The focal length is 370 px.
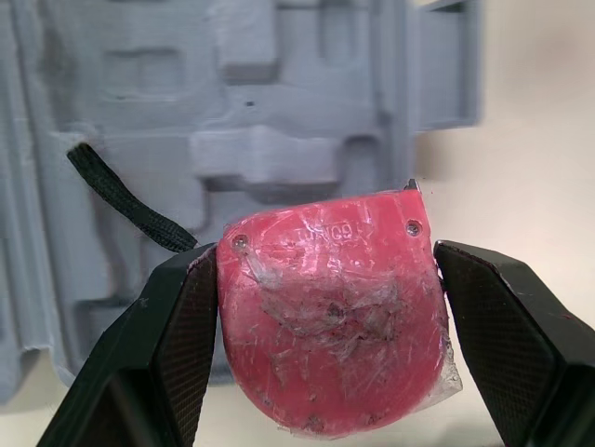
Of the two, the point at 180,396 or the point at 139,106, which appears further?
the point at 139,106

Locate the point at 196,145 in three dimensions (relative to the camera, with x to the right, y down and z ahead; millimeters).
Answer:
(-34, -26, 123)

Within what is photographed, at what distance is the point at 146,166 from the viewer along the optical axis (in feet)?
0.40

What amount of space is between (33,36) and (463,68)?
0.13 meters

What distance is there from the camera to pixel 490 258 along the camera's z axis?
80 mm

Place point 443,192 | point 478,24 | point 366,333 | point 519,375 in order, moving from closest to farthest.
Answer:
point 519,375, point 366,333, point 478,24, point 443,192

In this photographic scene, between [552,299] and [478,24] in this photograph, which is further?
[478,24]

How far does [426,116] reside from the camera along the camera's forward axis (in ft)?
0.39

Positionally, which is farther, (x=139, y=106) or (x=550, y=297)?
(x=139, y=106)

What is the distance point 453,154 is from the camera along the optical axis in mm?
142

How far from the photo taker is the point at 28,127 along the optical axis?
0.10 metres

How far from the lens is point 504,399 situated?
7.0 cm

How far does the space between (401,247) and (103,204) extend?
0.09 meters

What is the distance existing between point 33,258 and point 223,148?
0.216 feet

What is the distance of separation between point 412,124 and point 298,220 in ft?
0.19

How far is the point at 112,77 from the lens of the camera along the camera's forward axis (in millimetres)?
119

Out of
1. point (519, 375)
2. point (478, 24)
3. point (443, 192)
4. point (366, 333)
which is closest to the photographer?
point (519, 375)

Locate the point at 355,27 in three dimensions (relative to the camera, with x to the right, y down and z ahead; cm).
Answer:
(2.0, -6.9, 12.7)

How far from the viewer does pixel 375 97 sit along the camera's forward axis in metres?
0.13

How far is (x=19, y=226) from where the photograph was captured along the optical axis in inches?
4.12

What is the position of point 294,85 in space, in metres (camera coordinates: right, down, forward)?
(-0.001, -0.048, 0.126)

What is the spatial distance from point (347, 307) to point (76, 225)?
0.09m

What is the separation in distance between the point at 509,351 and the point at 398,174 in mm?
73
